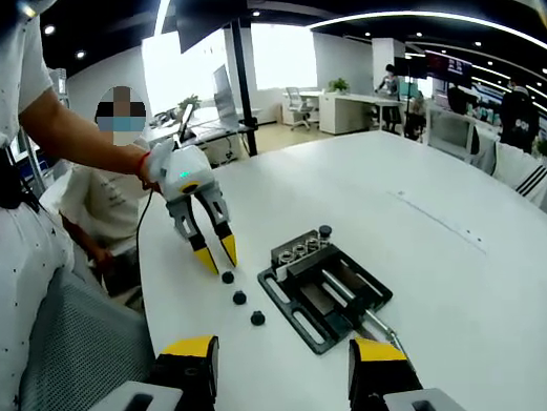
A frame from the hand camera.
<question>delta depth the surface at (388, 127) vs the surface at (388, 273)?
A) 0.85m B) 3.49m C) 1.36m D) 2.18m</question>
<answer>B</answer>
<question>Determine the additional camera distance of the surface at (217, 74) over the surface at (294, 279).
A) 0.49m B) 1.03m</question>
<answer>A</answer>
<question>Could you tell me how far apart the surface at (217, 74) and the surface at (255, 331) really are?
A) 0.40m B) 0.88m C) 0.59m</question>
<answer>B</answer>
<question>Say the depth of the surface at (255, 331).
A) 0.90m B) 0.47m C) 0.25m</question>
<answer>C</answer>
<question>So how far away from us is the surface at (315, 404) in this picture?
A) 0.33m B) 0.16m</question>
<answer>B</answer>
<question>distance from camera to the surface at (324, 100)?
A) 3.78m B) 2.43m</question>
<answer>A</answer>
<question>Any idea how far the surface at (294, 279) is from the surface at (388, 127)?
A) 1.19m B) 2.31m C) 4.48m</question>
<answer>C</answer>
